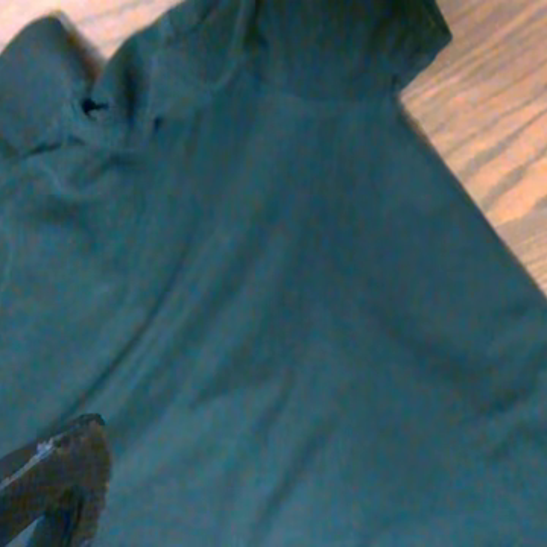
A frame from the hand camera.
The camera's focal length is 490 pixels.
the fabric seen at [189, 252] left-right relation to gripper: left
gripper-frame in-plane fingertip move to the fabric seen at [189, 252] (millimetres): left: 106 and down: 53
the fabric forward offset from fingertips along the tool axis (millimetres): 228
